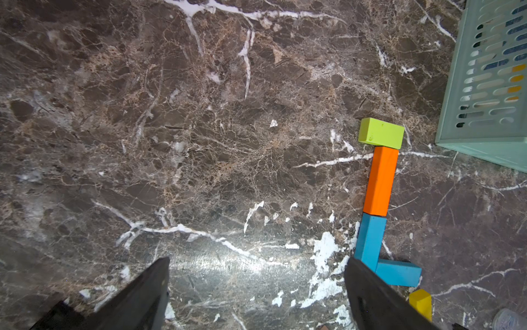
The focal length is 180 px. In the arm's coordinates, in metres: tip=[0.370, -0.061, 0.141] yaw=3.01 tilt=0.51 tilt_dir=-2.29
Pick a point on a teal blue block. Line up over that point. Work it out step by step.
Teal blue block: pixel (372, 223)
Where the gripper would land: (226, 205)
Offset right in the picture ≈ 0.199 m
Offset up in the picture ≈ -0.036 m
Picture right, in the arm's axes = (cos(yaw), sin(yaw)) = (cos(3.01), sin(3.01)) = (-0.991, 0.131)
Picture up, in the arm's axes = (-sin(yaw), cos(yaw)) = (-0.131, -0.991)
Move = offset right × picture right + offset up × picture up = 0.199 × (-0.991, 0.131) + (-0.036) × (-0.131, -0.991) = (-0.192, 0.062) m
Goal = tip + move = (0.370, -0.061) + (-0.192, 0.062) = (0.178, 0.001) m
Distance to move = √((-0.192)² + 0.062²) = 0.202 m
Lined up before the move (within 0.02 m)? 0.202 ≥ 0.02, so no
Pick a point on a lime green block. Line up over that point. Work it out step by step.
Lime green block: pixel (377, 133)
Where the gripper would land: (226, 205)
Offset right in the picture ≈ 0.200 m
Offset up in the picture ≈ 0.081 m
Picture right, in the arm's axes = (cos(yaw), sin(yaw)) = (cos(3.01), sin(3.01)) = (-0.991, 0.131)
Picture up, in the arm's axes = (-sin(yaw), cos(yaw)) = (-0.131, -0.991)
Move = offset right × picture right + offset up × picture up = 0.200 × (-0.991, 0.131) + 0.081 × (-0.131, -0.991) = (-0.209, -0.054) m
Goal = tip + move = (0.370, -0.061) + (-0.209, -0.054) = (0.161, -0.115) m
Distance to move = √((-0.209)² + (-0.054)²) = 0.216 m
Lined up before the move (within 0.02 m)? 0.216 ≥ 0.02, so no
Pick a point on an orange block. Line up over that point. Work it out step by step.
Orange block: pixel (385, 155)
Where the gripper would land: (226, 205)
Offset right in the picture ≈ 0.215 m
Offset up in the picture ≈ 0.054 m
Picture right, in the arm's axes = (cos(yaw), sin(yaw)) = (cos(3.01), sin(3.01)) = (-0.991, 0.131)
Picture up, in the arm's axes = (-sin(yaw), cos(yaw)) = (-0.131, -0.991)
Move = offset right × picture right + offset up × picture up = 0.215 × (-0.991, 0.131) + 0.054 × (-0.131, -0.991) = (-0.220, -0.025) m
Goal = tip + move = (0.370, -0.061) + (-0.220, -0.025) = (0.150, -0.086) m
Distance to move = √((-0.220)² + (-0.025)²) = 0.221 m
Lined up before the move (within 0.02 m)? 0.221 ≥ 0.02, so no
